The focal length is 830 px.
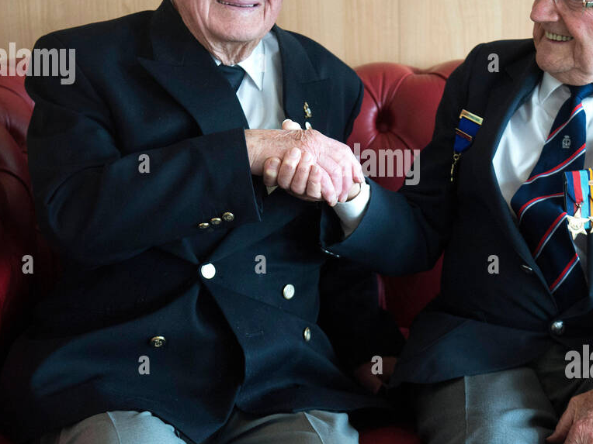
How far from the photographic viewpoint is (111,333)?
61.0 inches

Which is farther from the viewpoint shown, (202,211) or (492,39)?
(492,39)

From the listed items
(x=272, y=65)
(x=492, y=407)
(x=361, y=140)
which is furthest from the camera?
(x=361, y=140)

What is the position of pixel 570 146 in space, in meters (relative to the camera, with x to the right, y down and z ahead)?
(0.53, -0.15, 1.56)

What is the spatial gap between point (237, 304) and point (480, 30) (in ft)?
3.81

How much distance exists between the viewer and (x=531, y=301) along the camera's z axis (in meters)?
1.56

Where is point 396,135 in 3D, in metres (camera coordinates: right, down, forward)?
(0.26, -0.22, 2.10)

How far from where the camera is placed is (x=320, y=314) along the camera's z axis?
6.06 ft

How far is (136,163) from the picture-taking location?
1.49 m

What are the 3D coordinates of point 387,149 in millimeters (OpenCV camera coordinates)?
(233, -186, 2091)

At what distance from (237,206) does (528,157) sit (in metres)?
0.60

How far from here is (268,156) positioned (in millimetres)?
1478

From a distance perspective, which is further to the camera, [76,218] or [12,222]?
[12,222]

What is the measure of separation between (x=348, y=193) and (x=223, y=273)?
0.29 metres

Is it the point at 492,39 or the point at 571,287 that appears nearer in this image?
the point at 571,287

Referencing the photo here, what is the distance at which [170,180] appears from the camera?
1.47 meters

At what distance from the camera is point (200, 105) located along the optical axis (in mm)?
1579

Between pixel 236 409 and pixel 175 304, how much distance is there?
0.23m

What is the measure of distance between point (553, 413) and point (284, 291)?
1.83ft

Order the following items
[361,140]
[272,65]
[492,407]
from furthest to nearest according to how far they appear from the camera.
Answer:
[361,140] > [272,65] > [492,407]

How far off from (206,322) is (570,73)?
86 centimetres

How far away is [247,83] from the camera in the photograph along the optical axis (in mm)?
1707

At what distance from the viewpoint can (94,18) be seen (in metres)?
2.34
